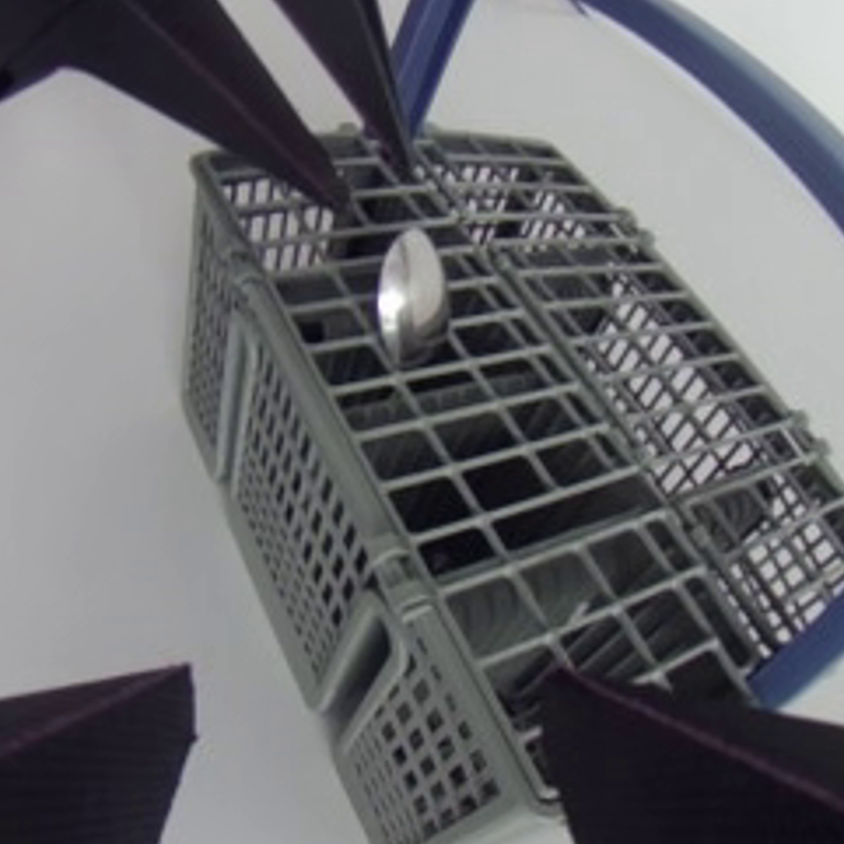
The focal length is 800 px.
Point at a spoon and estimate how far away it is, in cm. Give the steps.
Pixel: (411, 288)
Endpoints: (413, 229), (413, 358)
Size in the image = 358 - 229 = 129 px
True size ≈ 3.3 cm
Depth = focal length · true size / size in the image = 800 · 3.3 / 129 = 20.5 cm
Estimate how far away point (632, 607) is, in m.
0.172
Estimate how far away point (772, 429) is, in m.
0.222
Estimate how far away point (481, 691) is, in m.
0.152
